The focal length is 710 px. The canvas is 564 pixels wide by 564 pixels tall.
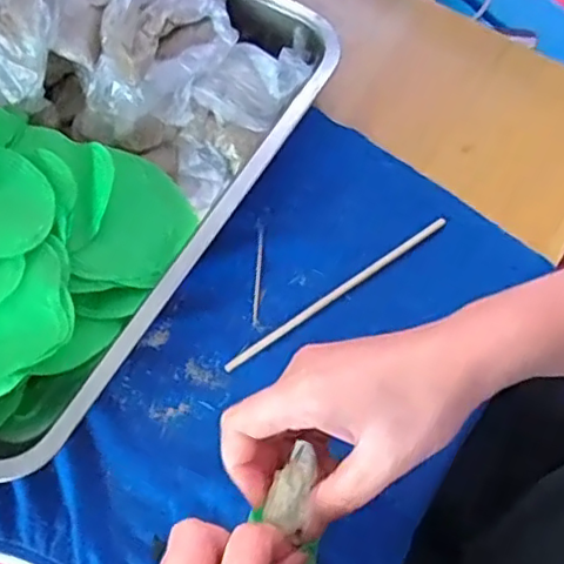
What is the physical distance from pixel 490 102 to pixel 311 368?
348mm

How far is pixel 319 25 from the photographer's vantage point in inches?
18.77

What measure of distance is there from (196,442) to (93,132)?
212 millimetres

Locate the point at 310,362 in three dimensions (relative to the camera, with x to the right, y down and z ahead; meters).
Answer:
(0.012, 0.036, 0.312)

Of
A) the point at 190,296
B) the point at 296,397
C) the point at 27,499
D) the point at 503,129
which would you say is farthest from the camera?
the point at 503,129

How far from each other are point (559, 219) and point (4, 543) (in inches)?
18.24

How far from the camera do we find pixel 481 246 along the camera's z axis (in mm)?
458

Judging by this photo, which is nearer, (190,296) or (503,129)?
(190,296)

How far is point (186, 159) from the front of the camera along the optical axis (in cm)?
45.6

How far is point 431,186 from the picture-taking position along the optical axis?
0.473 meters

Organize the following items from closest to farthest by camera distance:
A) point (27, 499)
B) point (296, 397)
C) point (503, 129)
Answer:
point (296, 397)
point (27, 499)
point (503, 129)

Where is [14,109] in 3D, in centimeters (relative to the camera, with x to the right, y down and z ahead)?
(-17.5, -11.1, 45.8)

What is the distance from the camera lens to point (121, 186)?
0.432m

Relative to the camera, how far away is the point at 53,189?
39.8cm

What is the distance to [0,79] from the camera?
1.478 feet

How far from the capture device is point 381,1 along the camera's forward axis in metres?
0.563

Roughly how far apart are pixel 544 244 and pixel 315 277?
238mm

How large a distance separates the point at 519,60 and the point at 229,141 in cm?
24.3

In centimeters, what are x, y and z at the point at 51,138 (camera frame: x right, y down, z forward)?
(-14.0, -8.6, 42.5)

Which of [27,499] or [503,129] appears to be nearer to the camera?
[27,499]

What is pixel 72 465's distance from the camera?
38.0cm

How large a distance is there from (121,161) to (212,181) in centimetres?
5.9
